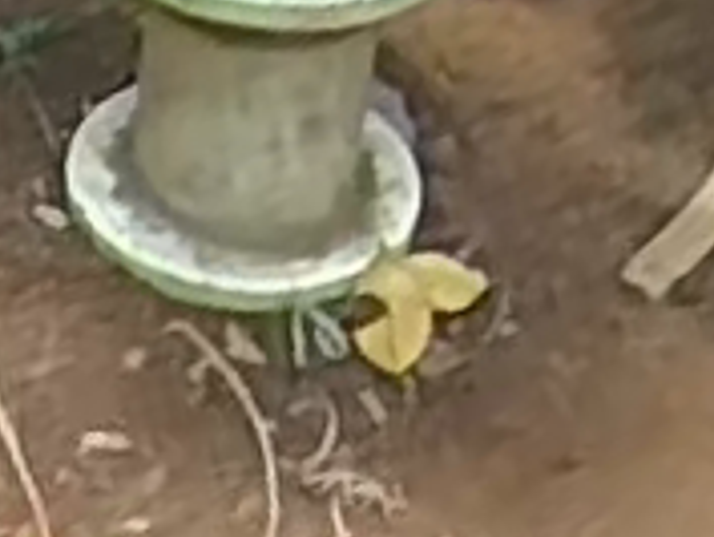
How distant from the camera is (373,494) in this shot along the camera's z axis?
3.797ft

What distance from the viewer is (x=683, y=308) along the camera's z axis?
133.4cm

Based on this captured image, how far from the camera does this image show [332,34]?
121.2 cm

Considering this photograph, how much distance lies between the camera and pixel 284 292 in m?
1.29

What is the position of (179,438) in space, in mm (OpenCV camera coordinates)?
(-90, 86, 1182)

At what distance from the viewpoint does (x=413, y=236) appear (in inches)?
53.25

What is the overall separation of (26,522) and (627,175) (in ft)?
1.64

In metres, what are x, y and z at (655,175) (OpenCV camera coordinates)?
(0.179, -0.056, 1.442)

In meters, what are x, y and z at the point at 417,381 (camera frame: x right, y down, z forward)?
(0.032, 0.060, 1.246)

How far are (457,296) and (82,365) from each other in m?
0.22

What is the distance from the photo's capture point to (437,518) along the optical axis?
1.16 meters

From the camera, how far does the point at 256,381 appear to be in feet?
3.97

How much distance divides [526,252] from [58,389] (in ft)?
0.97

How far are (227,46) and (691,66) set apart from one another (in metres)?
0.44

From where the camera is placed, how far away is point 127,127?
135.5 cm

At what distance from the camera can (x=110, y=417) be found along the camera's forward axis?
1.19 metres
